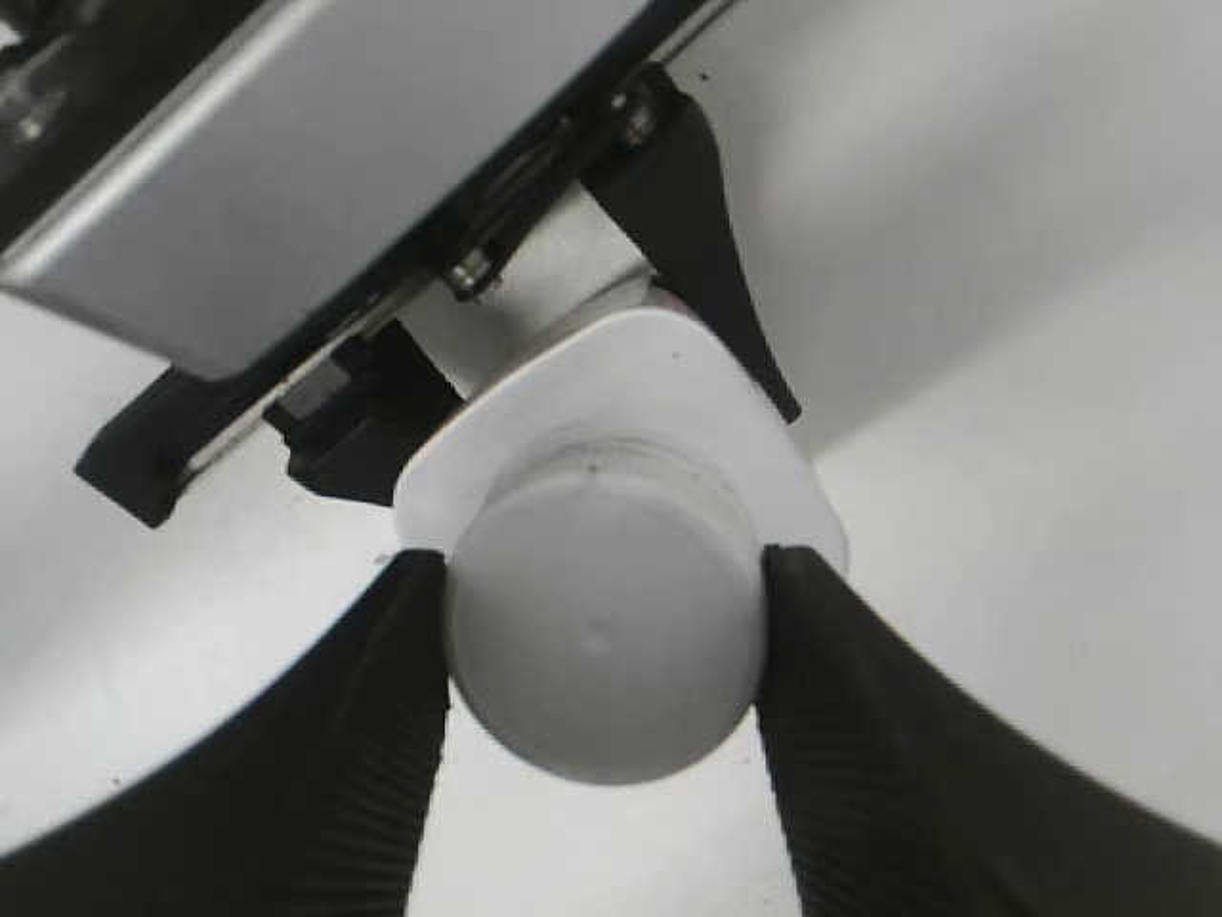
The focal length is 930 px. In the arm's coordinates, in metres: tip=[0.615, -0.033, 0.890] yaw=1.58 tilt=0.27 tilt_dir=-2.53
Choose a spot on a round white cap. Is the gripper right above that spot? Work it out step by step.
Round white cap: at (602, 619)
Going straight down, the gripper lands at: (607, 619)
Error right in the picture ≈ 0.001 m
Error up in the picture ≈ 0.006 m
Picture right, in the arm's axes = (cos(yaw), sin(yaw)) = (cos(1.58), sin(1.58)) = (-0.009, 1.000)
Picture up, in the arm's axes = (-sin(yaw), cos(yaw)) = (-1.000, -0.009)
Move = error right · picture right + error up · picture up = 0.001 · (-0.009, 1.000) + 0.006 · (-1.000, -0.009) = (-0.006, 0.001) m
Goal = tip + move = (0.615, -0.033) + (-0.006, 0.001) = (0.609, -0.032) m
Length of the move = √((-0.006)² + 0.001²) = 0.006 m
Lined up (within 0.02 m)? 0.006 < 0.02, so yes
